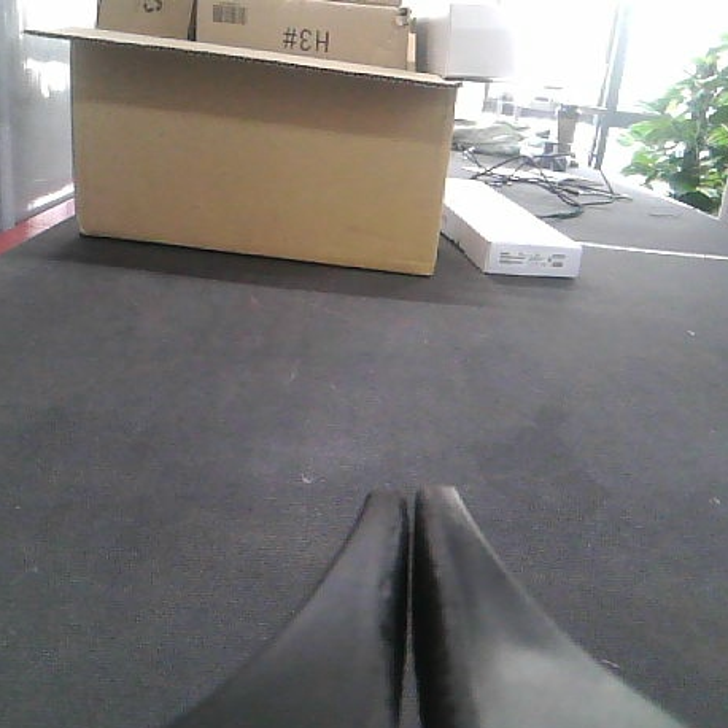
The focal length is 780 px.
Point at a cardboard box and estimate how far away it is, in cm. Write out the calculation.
Location: (212, 147)
Edges: (73, 130), (444, 174)
Apparent span = sqrt((444 - 73)**2 + (174 - 130)**2) = 374 px
True span ~ 44.3 cm
Distance = focal length * true span / apparent span = 780 * 44.3 / 374 = 92.4 cm
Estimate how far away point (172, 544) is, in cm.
41.9
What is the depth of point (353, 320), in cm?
81.1
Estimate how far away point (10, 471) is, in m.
0.468
